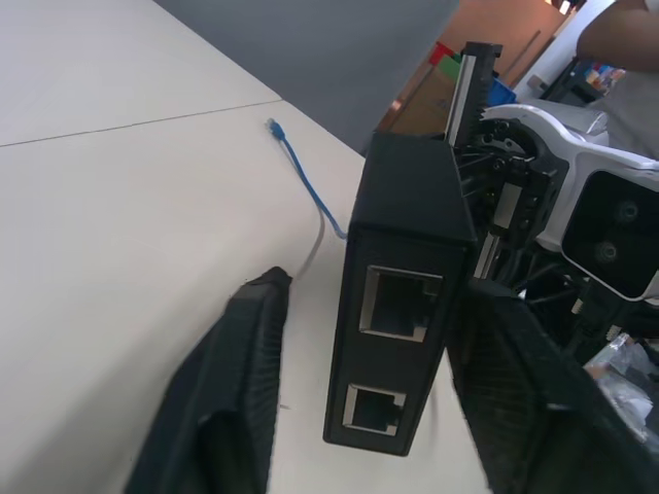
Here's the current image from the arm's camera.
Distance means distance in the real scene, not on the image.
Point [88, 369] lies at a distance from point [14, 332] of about 3.3 cm.
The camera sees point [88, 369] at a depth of 17.3 cm.
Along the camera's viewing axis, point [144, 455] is 6.0 cm out.
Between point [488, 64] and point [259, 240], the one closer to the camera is point [488, 64].
